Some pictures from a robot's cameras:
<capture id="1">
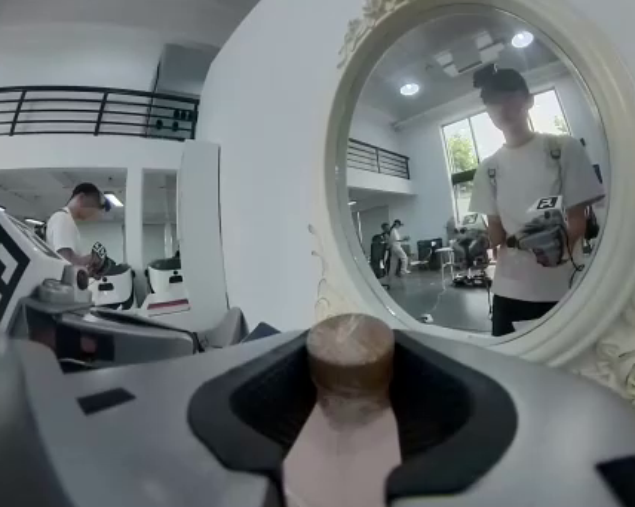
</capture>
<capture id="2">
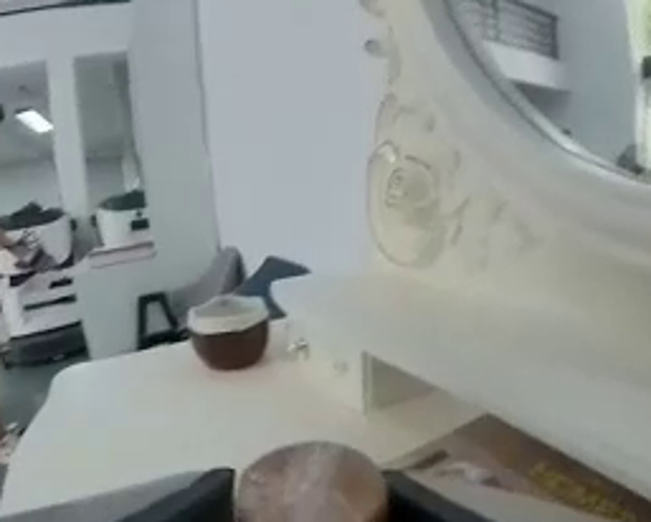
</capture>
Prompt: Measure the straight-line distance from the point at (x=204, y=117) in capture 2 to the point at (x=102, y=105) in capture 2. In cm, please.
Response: ~251.8 centimetres

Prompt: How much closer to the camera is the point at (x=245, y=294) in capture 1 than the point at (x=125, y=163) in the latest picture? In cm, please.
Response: 217.0 centimetres

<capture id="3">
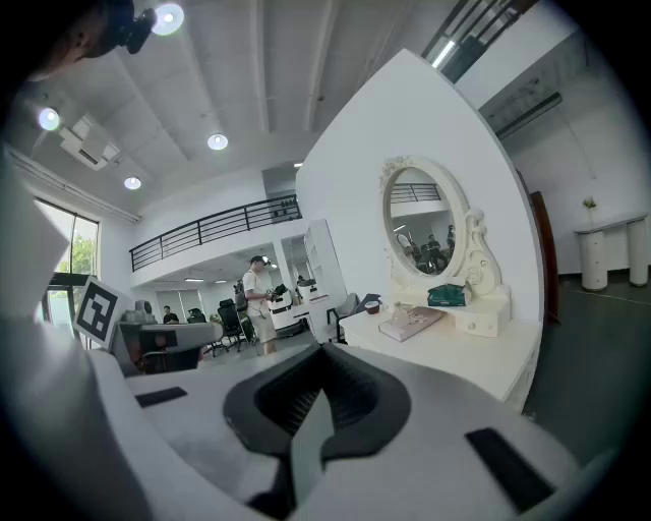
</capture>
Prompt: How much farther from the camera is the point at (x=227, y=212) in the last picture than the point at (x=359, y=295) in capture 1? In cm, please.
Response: 349.9 centimetres

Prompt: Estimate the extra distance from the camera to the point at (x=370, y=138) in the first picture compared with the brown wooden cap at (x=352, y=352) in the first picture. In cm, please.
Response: ~31.1 centimetres

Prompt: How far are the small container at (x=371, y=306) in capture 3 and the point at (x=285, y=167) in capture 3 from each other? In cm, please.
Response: ~522.6 centimetres

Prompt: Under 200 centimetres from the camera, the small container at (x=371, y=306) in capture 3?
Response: Yes

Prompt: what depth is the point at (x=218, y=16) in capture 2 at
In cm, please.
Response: ~103.1 centimetres

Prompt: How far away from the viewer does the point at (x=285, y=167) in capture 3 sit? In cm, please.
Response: ~450.0 centimetres

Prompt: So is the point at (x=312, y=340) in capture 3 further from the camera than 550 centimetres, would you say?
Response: No

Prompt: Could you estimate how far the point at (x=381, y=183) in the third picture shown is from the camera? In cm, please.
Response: ~80.9 centimetres

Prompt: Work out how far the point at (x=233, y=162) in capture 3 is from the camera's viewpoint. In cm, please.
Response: ~387.0 centimetres

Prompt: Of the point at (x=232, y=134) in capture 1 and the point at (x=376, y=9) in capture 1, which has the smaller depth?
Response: The point at (x=376, y=9) in capture 1

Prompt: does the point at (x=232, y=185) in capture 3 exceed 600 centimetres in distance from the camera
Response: No

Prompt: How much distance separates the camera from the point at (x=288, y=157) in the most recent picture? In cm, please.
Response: ~430.9 centimetres

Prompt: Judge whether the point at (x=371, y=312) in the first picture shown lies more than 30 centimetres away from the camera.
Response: Yes

